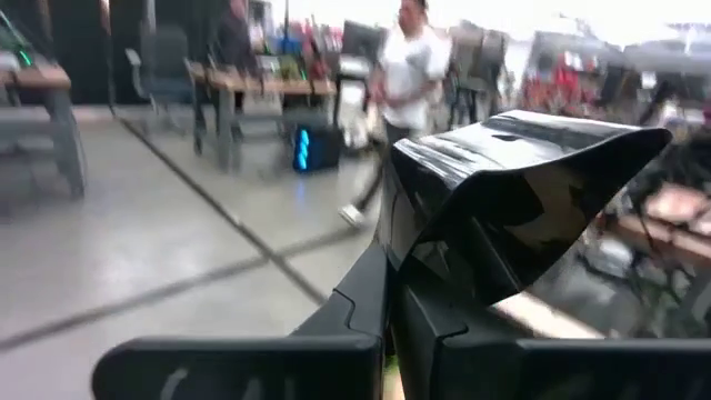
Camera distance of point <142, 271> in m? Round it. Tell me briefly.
Around 2.1 meters.

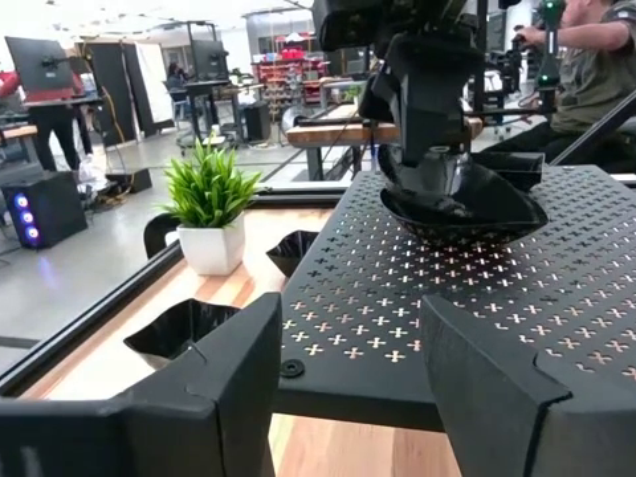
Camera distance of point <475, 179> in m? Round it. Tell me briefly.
Around 0.3 meters.

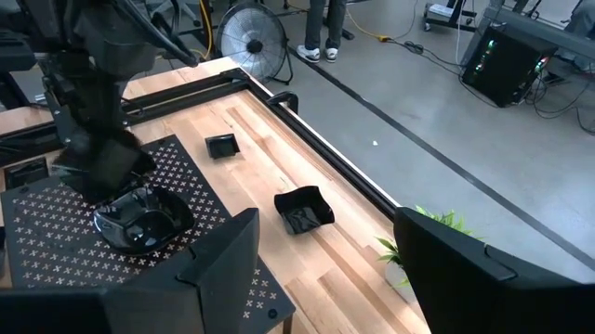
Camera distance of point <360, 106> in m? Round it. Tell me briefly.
Around 2.5 meters.

